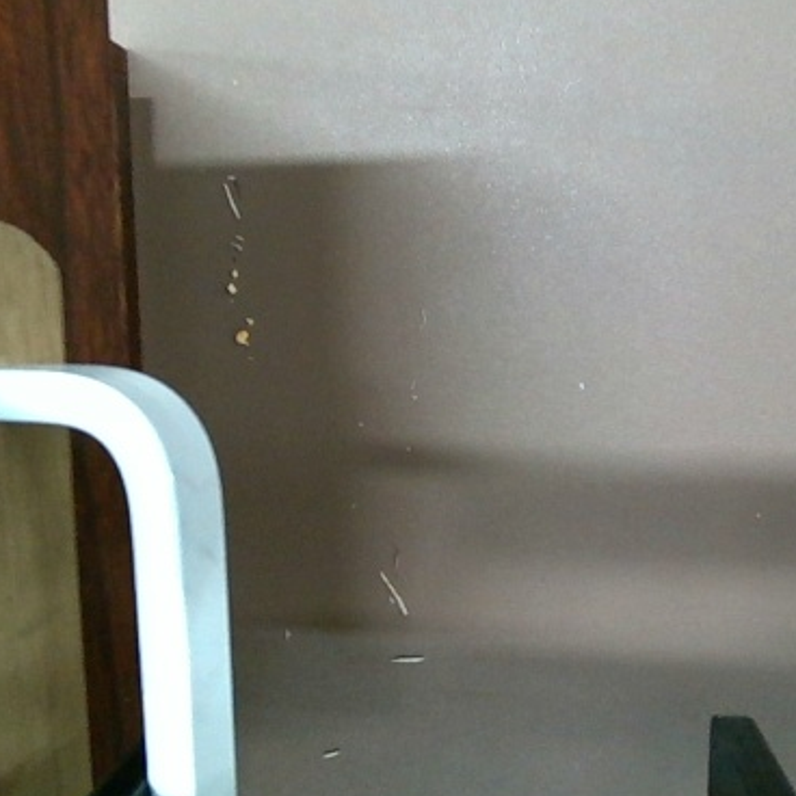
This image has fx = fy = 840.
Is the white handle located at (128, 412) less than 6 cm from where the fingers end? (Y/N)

N

